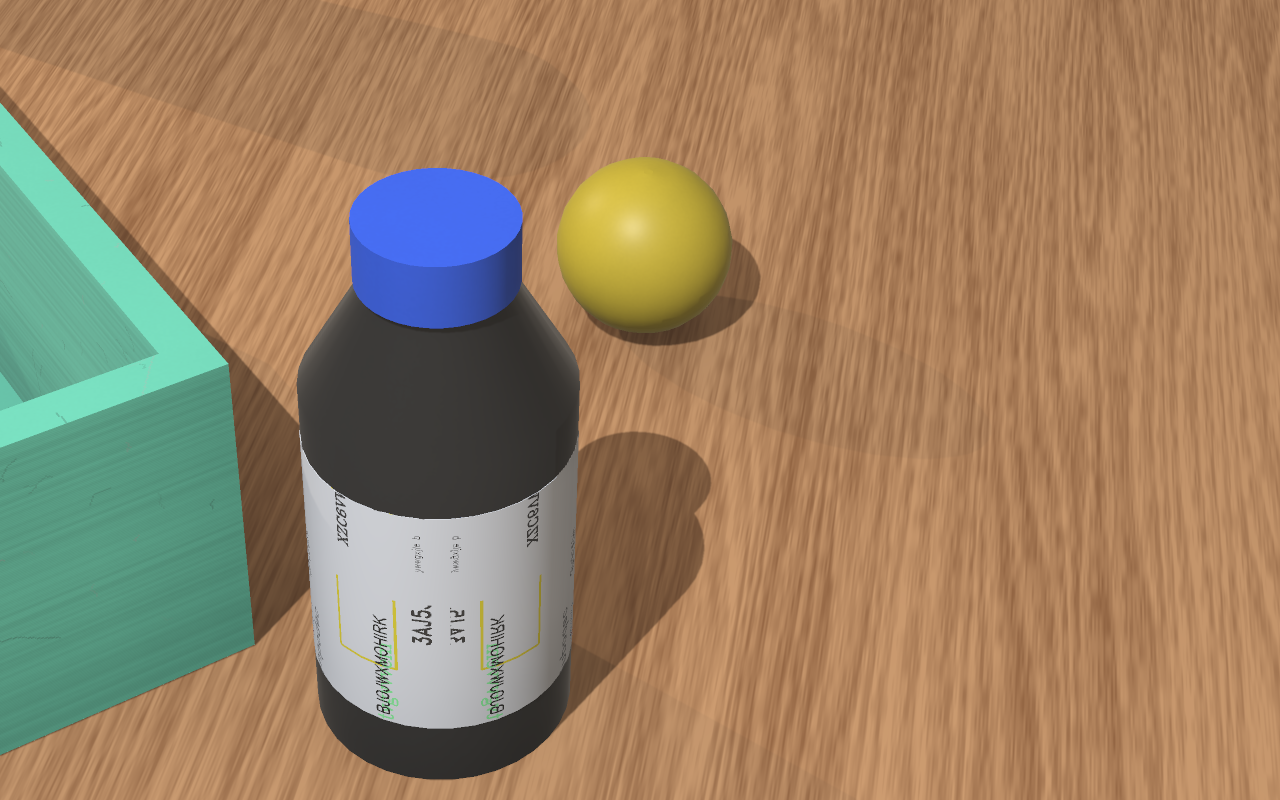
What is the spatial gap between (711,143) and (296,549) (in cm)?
19.3

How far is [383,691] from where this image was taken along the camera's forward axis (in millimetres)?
435

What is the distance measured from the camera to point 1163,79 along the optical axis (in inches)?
26.22

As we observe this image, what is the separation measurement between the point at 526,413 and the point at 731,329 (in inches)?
6.69

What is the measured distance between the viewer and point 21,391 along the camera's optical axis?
0.524m

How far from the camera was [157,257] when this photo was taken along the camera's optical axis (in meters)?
0.577

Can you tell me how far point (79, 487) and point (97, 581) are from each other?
25 mm

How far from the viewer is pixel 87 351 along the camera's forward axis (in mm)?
467

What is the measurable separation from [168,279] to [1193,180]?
0.278 m

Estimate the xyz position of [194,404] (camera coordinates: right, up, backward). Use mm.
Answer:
(-84, -1, -427)

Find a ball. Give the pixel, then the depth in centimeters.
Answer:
[644, 245], 53.2 centimeters

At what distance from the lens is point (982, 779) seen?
0.454 m

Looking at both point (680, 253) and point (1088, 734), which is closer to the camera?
point (1088, 734)

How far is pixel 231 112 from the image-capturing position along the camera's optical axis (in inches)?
24.85

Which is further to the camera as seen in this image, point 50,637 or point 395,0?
point 395,0

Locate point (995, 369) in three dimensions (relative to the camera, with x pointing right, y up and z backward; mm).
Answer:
(87, 7, -557)

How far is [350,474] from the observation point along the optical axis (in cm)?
40.3

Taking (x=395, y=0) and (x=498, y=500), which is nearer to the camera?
(x=498, y=500)
